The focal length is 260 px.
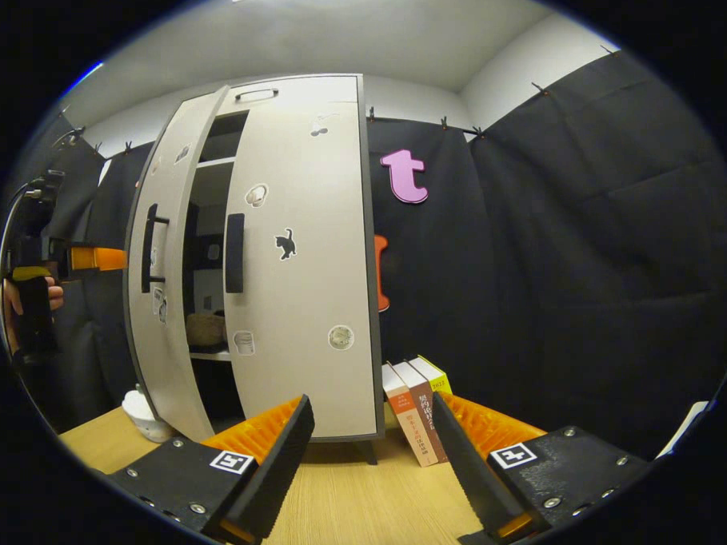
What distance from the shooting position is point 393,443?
1.711 ft

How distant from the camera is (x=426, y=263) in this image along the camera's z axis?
945mm

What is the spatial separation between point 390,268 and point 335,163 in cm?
55.3

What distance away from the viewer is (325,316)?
0.428 meters

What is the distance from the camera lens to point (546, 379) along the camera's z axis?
2.077 feet

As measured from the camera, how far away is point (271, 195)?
17.16 inches

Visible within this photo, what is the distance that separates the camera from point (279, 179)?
441mm

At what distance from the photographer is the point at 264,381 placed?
15.93 inches

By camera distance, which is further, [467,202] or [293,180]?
[467,202]

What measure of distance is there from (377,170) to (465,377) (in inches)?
40.10

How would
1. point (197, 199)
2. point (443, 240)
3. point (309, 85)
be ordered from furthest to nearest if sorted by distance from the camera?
point (443, 240), point (197, 199), point (309, 85)

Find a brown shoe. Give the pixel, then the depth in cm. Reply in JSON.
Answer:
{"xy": [205, 330], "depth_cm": 43.6}

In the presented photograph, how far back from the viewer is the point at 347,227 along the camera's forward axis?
1.467 ft

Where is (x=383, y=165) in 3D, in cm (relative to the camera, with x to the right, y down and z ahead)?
(8.2, -50.8, 98.6)

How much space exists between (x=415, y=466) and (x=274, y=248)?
606 millimetres

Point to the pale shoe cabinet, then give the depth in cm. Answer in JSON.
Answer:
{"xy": [297, 95], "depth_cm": 48.4}

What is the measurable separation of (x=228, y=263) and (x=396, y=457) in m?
0.600

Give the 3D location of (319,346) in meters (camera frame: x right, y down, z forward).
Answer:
(-0.076, 0.145, 0.422)

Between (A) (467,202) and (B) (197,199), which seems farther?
(A) (467,202)

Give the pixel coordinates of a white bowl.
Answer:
[141, 410]
